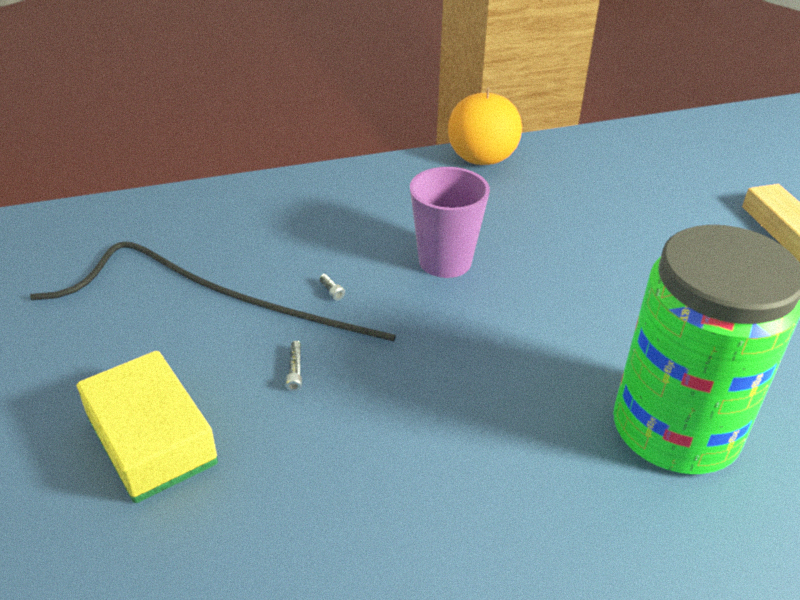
Question: How far is the cup @ (447,226) from the sponge @ (147,425)? Report lengths in cm.
Answer: 28.4

Question: What depth does the camera see the sponge @ (147,425) at? Report lengths in cm.
Answer: 53.2

Question: gripper aperture needed for the cup @ (447,226)? Report lengths in cm.
Answer: 5.6

Question: The cup @ (447,226) — depth? Report lengths in cm.
Answer: 66.9

Question: Tell me how wide the sponge @ (147,425) is. Report lengths in cm.
Answer: 6.2

